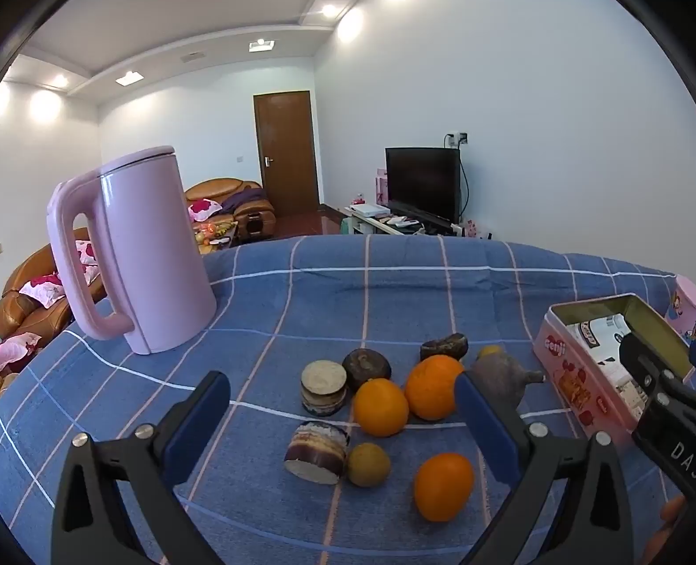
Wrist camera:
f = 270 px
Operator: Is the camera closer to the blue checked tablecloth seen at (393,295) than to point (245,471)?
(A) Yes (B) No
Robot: (B) No
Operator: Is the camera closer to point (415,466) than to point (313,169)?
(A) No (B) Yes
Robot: (B) Yes
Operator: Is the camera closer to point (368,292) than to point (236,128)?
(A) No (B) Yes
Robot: (B) Yes
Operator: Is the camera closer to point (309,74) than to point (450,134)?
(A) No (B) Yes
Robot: (A) No
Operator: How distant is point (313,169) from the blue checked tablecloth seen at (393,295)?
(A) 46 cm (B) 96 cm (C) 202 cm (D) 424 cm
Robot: (D) 424 cm
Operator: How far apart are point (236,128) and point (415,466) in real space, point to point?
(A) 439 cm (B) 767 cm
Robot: (A) 439 cm
